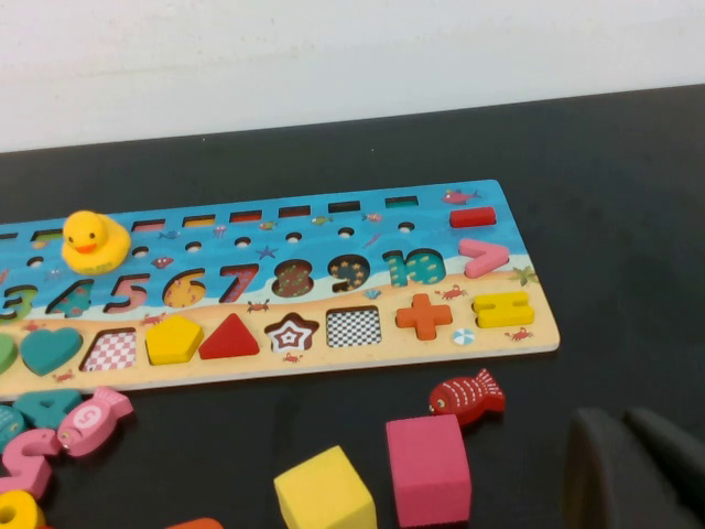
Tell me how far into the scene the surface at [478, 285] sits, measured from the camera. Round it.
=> 48 cm
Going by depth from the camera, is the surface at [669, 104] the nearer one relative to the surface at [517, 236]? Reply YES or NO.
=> NO
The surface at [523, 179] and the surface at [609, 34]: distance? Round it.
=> 19 cm
